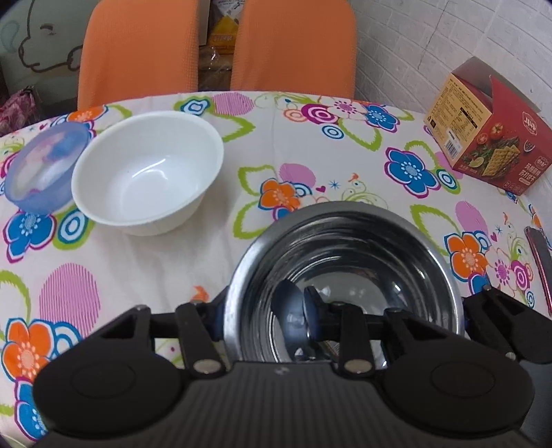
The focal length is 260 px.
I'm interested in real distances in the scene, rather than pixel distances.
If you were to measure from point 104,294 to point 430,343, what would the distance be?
186 millimetres

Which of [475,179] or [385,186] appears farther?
[475,179]

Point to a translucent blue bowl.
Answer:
(41, 169)

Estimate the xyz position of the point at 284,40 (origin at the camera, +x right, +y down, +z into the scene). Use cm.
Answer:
(-0.2, -51.8, 56.9)

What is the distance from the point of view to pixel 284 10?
0.511 meters

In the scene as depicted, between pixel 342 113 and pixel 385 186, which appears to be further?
pixel 342 113

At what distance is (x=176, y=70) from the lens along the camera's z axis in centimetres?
52.3

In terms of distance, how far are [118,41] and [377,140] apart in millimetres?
691

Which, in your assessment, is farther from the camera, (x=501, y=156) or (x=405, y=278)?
(x=501, y=156)

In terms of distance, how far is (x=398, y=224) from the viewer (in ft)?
0.470

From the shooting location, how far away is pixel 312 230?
14.3cm

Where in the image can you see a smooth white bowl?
(148, 176)

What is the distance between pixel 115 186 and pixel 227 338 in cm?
16.1

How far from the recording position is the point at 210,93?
0.286 metres

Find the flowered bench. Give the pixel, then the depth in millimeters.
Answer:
(293, 138), 262 millimeters

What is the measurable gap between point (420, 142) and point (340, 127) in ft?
0.433

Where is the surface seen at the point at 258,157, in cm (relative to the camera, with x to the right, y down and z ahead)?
(-2.5, -6.7, 23.6)

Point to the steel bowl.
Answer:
(345, 255)

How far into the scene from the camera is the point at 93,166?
0.150 metres

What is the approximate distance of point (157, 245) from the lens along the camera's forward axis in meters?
0.169

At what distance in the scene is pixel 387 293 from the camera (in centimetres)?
16.2
